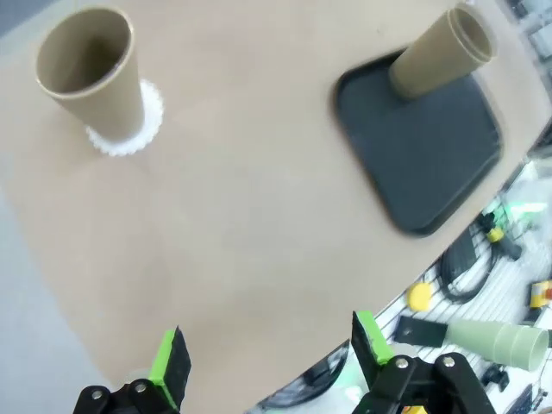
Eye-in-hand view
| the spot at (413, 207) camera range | 16.8 inches |
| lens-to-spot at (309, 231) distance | 15.1 inches |
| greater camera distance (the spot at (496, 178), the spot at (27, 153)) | the spot at (496, 178) |
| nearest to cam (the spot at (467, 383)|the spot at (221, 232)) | the spot at (467, 383) |
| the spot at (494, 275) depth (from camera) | 26.3 inches |
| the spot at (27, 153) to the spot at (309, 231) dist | 14.3 inches |
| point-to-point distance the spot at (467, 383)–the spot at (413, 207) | 15.3 inches |
